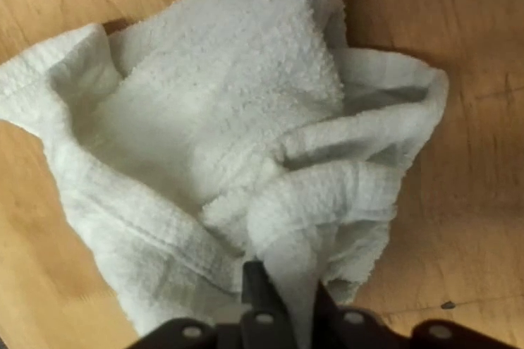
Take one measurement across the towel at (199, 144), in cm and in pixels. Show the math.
Actual span ≈ 13.2 cm
Opposite edges: (91, 251), (342, 4)
Span in pixels = √((342 − 91)² + (251 − 4)²) = 352 px
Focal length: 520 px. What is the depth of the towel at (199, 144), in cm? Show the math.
Depth = focal length × actual span / span in pixels = 520 × 13.2 / 352 = 19.5 cm
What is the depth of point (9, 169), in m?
0.30
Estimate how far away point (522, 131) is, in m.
0.20
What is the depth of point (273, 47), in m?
0.19
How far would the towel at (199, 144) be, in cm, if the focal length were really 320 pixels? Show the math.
Depth = focal length × actual span / span in pixels = 320 × 13.2 / 352 = 12.0 cm
